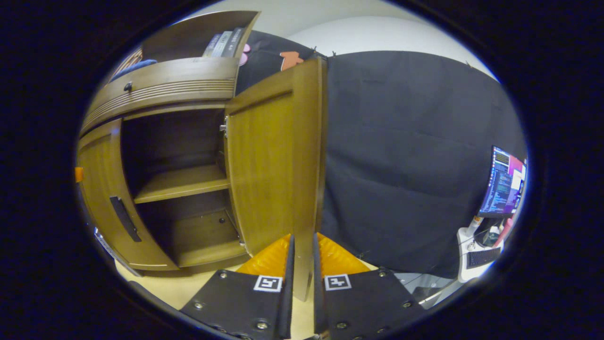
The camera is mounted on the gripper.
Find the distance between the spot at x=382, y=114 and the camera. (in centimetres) 69.7
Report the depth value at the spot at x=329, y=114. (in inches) 36.5
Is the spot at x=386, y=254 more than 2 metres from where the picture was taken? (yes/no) No.
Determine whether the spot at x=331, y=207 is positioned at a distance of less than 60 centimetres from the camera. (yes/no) No.
